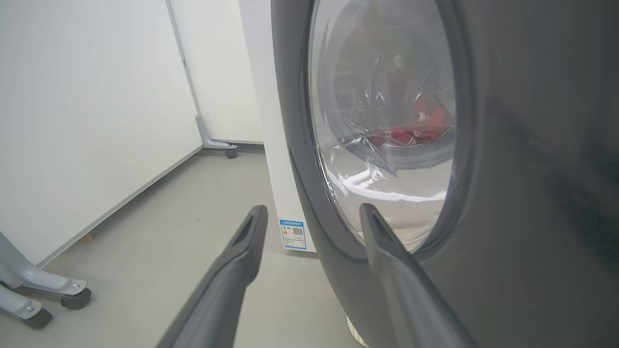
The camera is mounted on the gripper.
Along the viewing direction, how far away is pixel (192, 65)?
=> Roughly 38.2 inches.
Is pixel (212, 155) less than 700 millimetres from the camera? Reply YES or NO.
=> NO
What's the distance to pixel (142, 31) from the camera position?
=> Looks like 30.7 inches.
